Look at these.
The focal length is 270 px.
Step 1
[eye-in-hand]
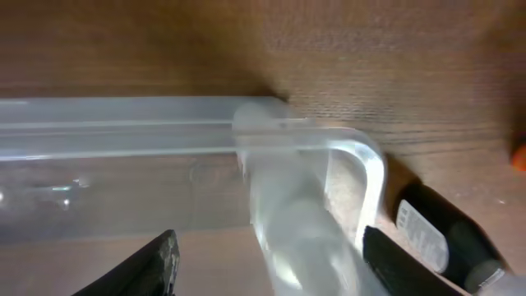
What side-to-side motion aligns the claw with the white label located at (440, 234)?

Right: 5.1 inches.

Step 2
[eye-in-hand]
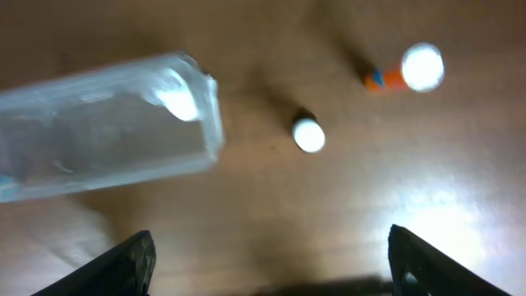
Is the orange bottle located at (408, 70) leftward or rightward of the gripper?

Right.

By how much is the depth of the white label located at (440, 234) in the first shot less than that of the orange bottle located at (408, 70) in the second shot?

1.8 inches.

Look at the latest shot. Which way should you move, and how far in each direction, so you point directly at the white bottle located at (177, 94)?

Left: 3.6 inches; up: 0.1 inches.

